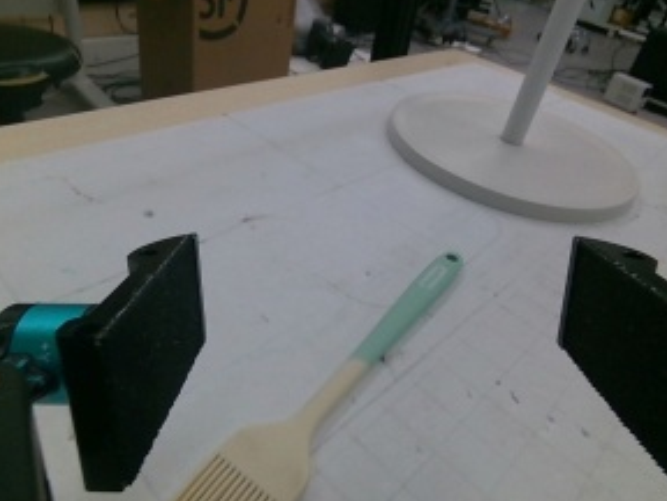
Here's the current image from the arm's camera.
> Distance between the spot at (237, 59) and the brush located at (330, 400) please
Straight line: 71.1 inches.
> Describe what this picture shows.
A cream and green basting brush lies on a marked white tabletop between two black gripper fingers, with a round white stand base behind it and a cluttered room in the background.
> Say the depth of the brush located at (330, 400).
That's 8.0 inches.
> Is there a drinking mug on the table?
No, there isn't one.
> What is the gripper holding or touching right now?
The gripper is open and isn't holding anything.
